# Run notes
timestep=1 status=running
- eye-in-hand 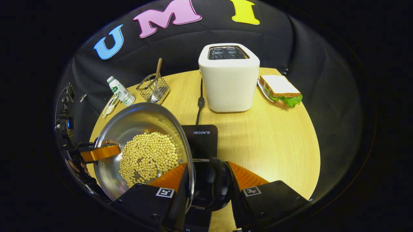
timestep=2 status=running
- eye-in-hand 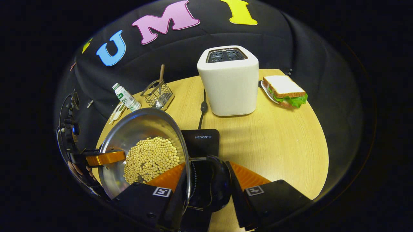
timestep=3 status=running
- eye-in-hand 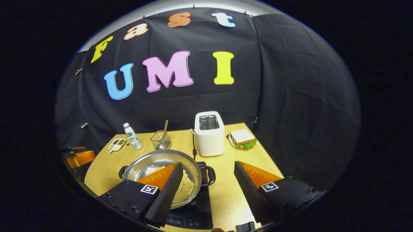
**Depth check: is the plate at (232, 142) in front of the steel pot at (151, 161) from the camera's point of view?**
no

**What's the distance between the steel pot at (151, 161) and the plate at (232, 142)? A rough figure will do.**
40 centimeters

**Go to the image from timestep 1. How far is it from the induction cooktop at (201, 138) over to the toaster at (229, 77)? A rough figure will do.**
14 centimeters

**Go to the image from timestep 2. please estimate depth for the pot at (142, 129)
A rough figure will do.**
21 centimeters

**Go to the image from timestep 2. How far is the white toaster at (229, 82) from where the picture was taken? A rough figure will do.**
18 centimeters

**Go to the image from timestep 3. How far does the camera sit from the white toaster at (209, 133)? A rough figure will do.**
40 centimeters

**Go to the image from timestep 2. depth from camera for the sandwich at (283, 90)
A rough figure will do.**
21 centimeters

